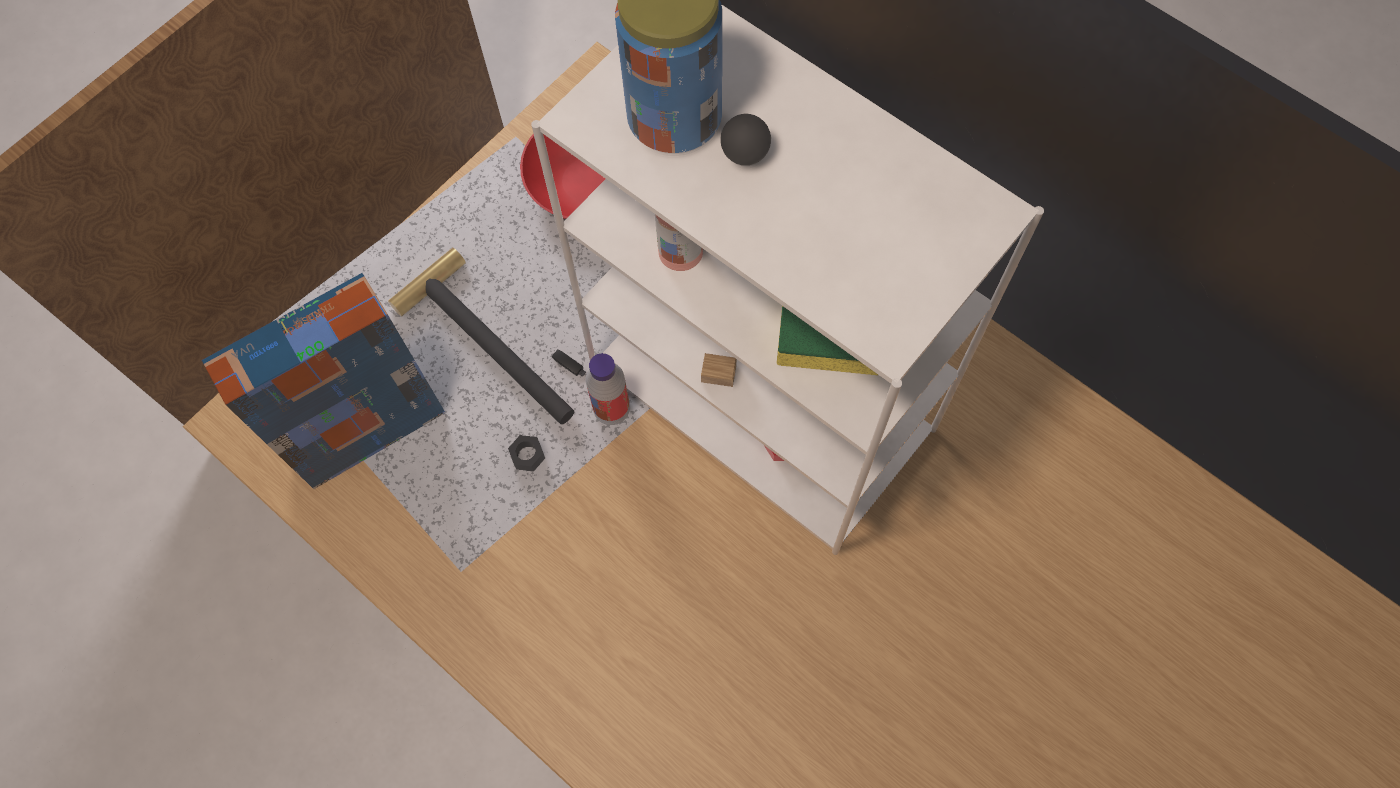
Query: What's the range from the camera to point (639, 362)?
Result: About 1.50 meters
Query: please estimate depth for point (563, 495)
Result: About 1.45 meters
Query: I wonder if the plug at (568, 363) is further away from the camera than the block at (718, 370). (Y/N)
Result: Y
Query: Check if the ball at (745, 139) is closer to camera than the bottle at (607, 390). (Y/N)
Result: Y
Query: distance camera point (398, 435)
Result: About 1.47 meters
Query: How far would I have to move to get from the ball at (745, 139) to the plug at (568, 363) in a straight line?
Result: About 0.60 meters
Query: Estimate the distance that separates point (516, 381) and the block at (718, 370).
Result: About 0.32 meters
